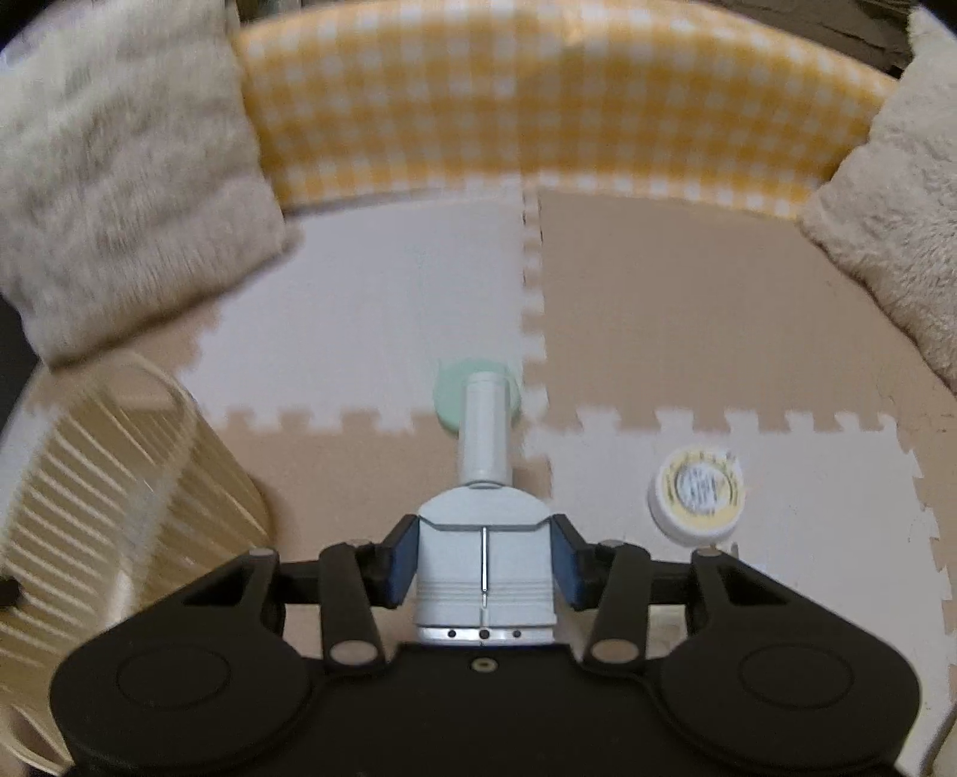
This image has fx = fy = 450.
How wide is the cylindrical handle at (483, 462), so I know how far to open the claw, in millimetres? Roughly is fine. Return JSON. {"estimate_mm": 17}
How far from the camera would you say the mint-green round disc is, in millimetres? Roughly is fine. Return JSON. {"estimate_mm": 256}
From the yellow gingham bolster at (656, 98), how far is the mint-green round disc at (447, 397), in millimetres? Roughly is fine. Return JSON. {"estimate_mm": 332}
